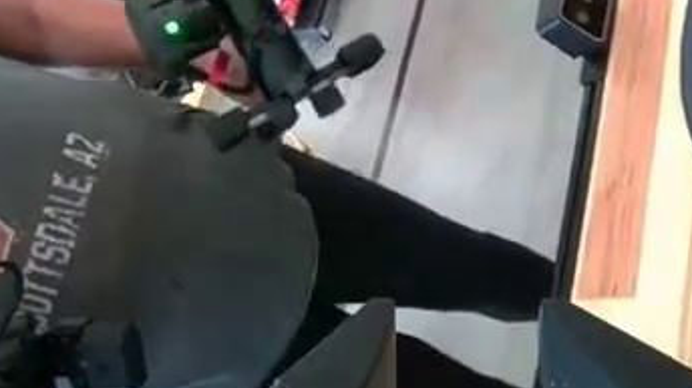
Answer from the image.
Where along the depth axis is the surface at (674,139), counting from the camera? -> About 14.9 inches
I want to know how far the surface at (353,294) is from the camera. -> About 29.9 inches
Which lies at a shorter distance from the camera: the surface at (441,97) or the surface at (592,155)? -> The surface at (592,155)
